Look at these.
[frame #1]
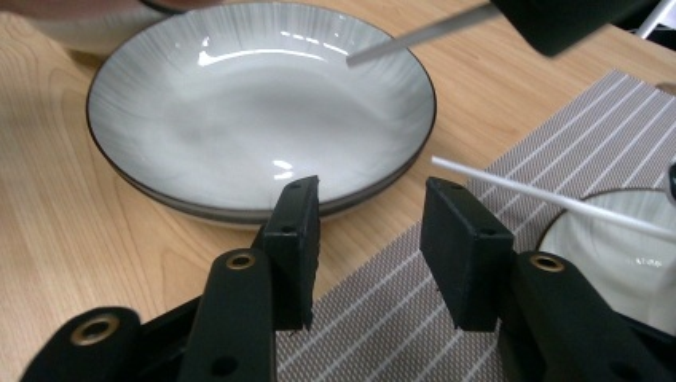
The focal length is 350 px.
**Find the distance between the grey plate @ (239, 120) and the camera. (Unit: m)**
0.209

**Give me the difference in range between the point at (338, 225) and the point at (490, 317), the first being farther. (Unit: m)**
0.103

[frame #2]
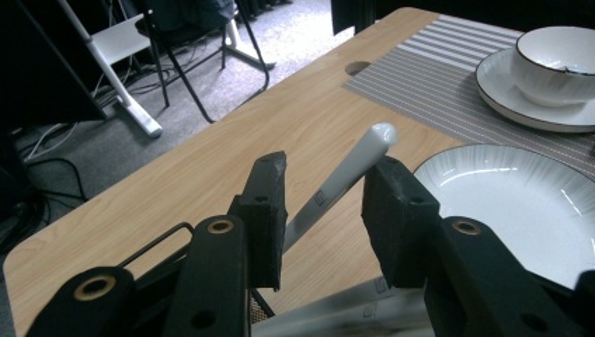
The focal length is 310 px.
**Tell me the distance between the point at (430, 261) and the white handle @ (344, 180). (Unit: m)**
0.033

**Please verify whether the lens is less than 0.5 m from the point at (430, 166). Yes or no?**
Yes.

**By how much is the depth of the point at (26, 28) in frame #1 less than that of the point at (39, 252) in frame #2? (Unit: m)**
0.091

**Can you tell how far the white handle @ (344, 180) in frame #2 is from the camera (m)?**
0.095

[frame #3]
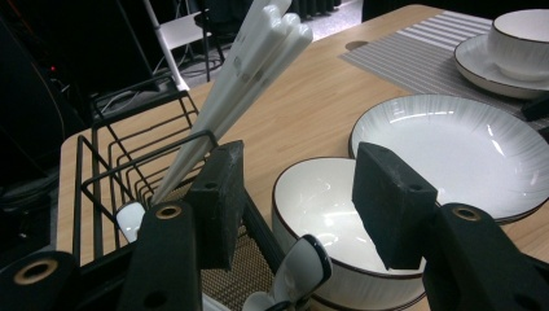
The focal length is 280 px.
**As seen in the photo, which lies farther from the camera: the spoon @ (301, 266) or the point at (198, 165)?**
point at (198, 165)

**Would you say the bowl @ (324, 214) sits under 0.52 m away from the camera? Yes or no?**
Yes.

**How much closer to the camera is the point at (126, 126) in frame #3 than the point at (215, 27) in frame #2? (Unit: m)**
0.706

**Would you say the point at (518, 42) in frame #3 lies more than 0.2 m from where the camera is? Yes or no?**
Yes.

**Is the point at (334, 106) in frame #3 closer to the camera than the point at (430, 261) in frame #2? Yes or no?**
No.

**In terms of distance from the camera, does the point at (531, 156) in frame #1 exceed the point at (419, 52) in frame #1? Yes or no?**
No.

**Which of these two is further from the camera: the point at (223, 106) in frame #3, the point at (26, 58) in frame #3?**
point at (26, 58) in frame #3

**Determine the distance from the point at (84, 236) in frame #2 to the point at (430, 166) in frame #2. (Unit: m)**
0.403

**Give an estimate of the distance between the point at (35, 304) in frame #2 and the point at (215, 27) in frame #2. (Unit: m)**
1.096

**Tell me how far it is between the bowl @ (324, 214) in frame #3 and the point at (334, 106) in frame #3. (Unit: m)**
0.231

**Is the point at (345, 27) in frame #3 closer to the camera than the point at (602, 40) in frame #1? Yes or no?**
No.

